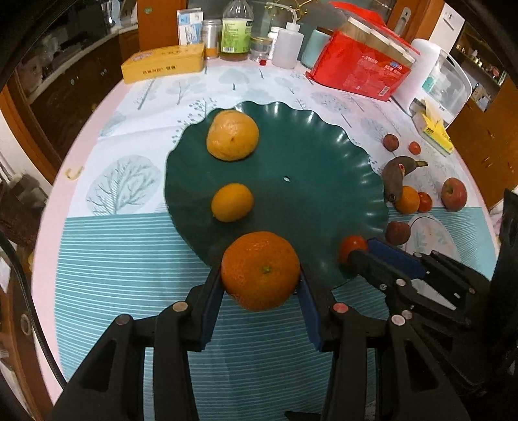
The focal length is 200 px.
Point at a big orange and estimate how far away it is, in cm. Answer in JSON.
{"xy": [261, 270], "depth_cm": 9.6}
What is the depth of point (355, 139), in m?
0.283
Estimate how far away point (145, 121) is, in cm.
23.3
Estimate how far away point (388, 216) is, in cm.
18.3
